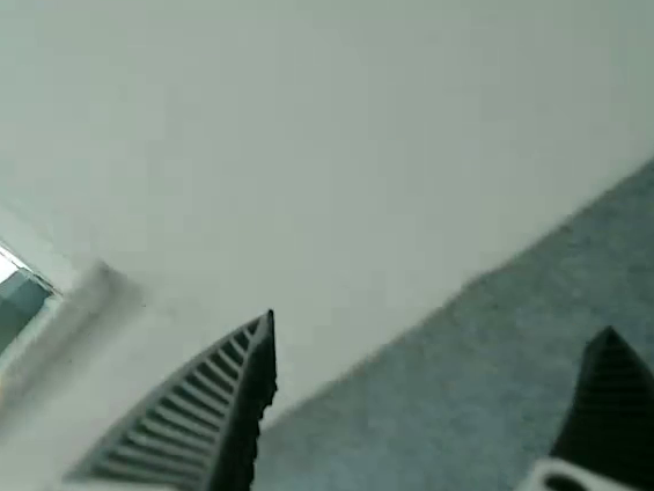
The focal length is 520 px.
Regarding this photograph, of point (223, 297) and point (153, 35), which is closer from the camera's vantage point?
point (153, 35)

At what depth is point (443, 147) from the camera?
0.424m

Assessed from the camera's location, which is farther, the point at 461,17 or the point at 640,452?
the point at 461,17

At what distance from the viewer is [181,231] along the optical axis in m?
0.487

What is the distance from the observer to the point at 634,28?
368mm

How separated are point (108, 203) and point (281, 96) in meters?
0.194

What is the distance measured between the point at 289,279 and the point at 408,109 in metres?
0.195

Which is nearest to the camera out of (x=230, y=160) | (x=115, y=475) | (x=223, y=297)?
(x=115, y=475)

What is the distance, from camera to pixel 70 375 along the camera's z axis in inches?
23.23

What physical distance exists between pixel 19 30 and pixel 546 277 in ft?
1.514

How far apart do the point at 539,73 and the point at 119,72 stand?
12.96 inches

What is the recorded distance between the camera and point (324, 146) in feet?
1.423

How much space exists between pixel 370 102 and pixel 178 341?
0.318m

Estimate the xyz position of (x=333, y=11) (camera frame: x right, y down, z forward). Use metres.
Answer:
(0.005, -0.173, 0.383)

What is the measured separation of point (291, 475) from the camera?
0.490 metres

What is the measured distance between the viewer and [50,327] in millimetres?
513

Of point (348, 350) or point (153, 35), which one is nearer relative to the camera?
point (153, 35)

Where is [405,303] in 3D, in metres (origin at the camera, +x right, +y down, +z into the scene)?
(0.075, 0.056, 0.502)

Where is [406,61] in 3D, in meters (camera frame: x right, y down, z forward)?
(0.061, -0.140, 0.395)

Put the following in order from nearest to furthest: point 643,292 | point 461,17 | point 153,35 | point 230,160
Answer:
1. point 643,292
2. point 461,17
3. point 153,35
4. point 230,160

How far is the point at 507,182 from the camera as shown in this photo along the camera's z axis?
433 millimetres

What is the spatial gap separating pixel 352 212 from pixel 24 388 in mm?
442

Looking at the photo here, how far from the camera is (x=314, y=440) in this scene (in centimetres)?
50.1
